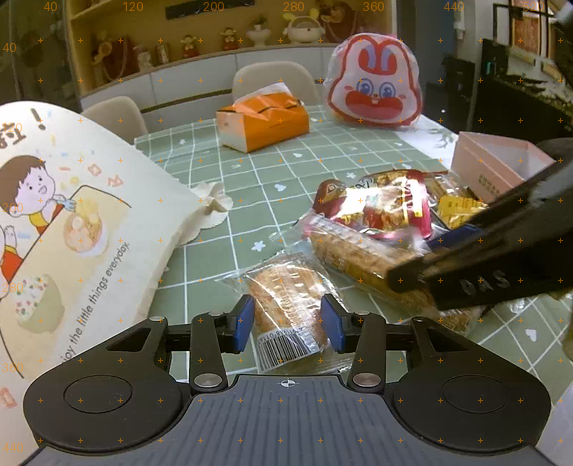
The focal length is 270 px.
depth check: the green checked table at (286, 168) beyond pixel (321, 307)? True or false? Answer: True.
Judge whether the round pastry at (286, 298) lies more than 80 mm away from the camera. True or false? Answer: True.
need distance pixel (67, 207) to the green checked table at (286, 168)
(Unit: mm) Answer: 300 mm.
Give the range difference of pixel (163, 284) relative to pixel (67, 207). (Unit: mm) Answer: 77 mm.
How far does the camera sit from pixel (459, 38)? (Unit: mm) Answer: 1490 mm.
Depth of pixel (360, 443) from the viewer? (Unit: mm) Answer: 39 mm.
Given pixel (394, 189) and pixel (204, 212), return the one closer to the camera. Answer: Pixel (394, 189).
